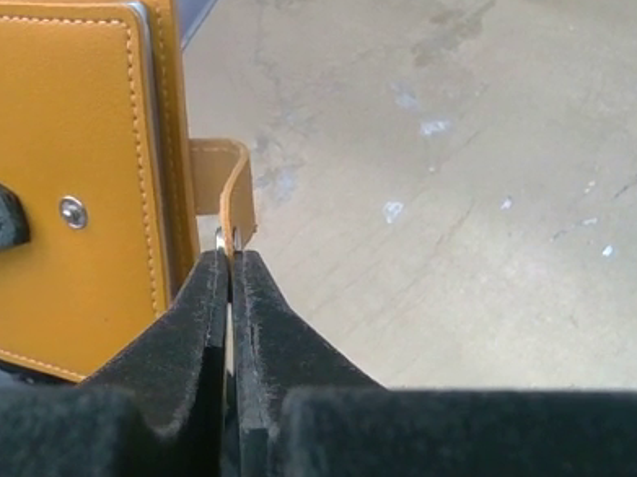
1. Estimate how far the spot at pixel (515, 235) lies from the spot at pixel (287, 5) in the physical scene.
332mm
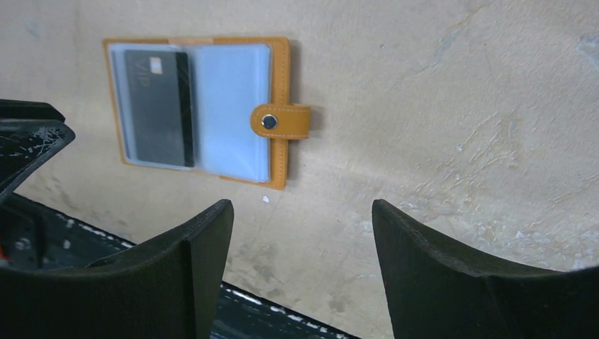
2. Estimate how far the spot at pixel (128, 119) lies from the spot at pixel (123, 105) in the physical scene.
11mm
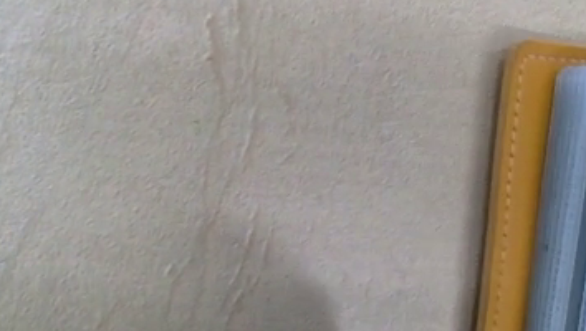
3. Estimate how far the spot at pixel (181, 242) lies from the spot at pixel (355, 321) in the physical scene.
42mm
